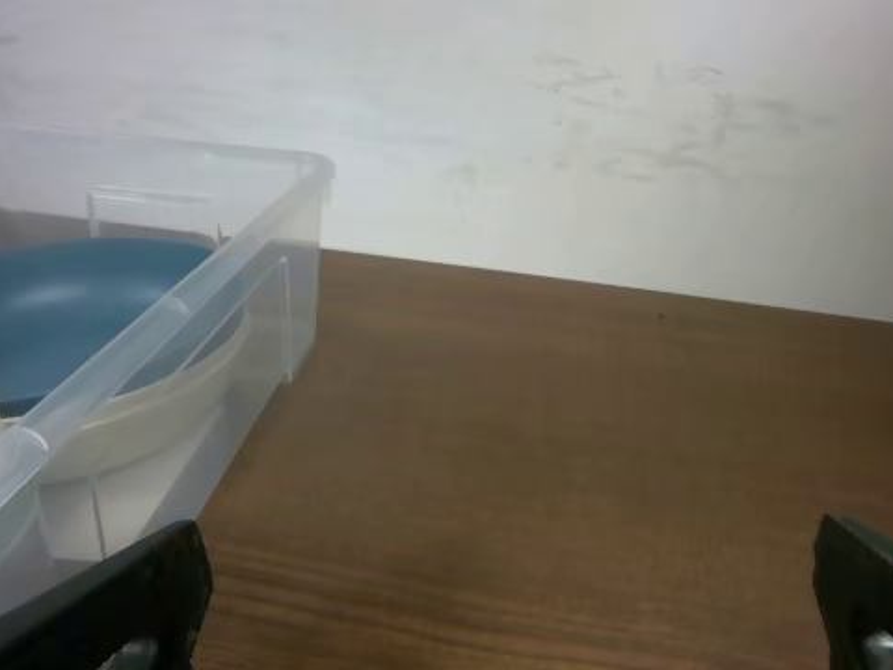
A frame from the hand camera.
depth from camera for the blue plate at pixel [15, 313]
Measure in meters. Just the number.
0.390
left or right to line up w/ the container at pixel [103, 466]?
left
Measured only along the gripper's pointing direction, how far away from the fingertips is the container at pixel [103, 466]? Measure in meters. Just the number.
0.128
does the tool need to go right to center on the blue plate
no
